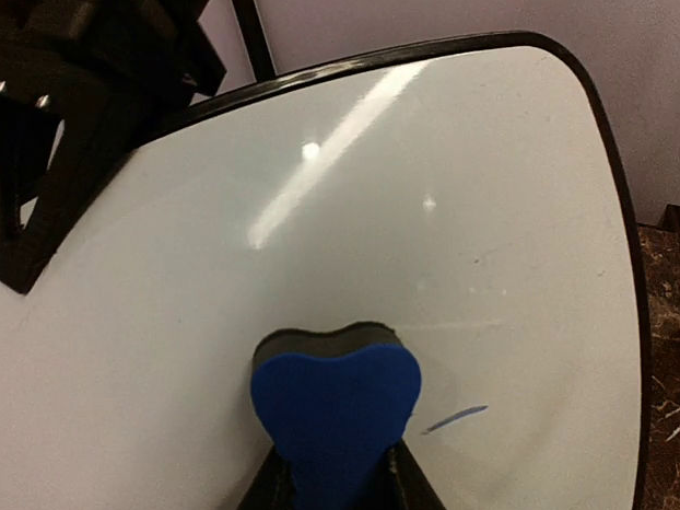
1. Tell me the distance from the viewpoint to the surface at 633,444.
10.8 centimeters
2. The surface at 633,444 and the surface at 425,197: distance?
13.6 centimeters
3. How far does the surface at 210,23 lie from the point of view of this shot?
57.7 centimeters
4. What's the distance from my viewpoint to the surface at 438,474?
10.0 centimeters
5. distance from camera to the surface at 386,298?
9.9 centimeters
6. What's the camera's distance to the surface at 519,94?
10.0 centimeters
